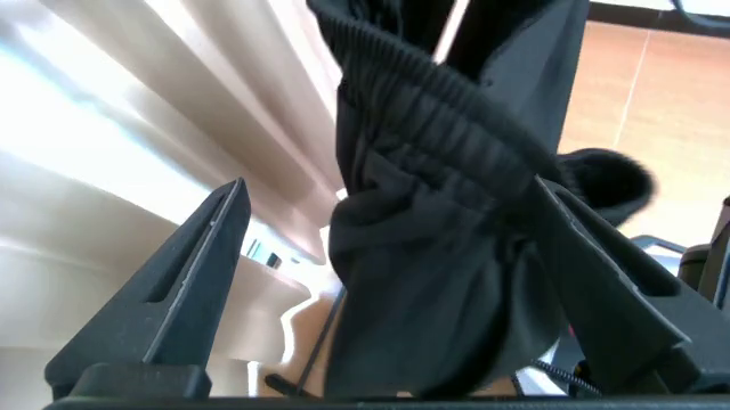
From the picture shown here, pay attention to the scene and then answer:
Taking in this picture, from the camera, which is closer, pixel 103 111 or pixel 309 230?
pixel 103 111

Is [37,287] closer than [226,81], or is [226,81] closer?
[37,287]

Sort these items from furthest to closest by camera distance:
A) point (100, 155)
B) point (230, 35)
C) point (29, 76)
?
point (230, 35), point (100, 155), point (29, 76)

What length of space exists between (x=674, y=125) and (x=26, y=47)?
1.688 meters

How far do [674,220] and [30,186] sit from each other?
5.182ft

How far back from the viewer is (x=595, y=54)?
1.423 meters

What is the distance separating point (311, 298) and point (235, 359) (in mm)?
325

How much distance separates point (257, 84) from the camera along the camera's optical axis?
2.821ft

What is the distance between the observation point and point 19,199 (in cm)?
53.5

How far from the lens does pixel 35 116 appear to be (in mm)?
521

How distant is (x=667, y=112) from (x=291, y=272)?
142.0 centimetres

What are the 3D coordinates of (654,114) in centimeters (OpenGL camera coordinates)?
(101.6, 32.2, -128.1)

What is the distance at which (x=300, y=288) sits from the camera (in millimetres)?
1295

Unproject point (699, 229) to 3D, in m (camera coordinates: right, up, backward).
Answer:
(1.025, -0.070, -1.118)

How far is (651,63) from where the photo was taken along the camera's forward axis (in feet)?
4.438

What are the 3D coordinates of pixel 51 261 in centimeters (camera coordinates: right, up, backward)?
(-50.6, -9.0, -59.9)

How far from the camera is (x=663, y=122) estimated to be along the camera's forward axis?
126.4 cm

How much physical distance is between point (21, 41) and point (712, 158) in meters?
1.719

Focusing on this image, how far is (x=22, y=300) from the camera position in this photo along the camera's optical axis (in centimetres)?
57.0

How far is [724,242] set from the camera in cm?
40.4

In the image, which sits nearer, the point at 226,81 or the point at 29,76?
the point at 29,76

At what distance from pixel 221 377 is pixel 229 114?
777 millimetres

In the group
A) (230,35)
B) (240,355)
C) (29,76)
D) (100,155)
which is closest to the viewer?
(29,76)
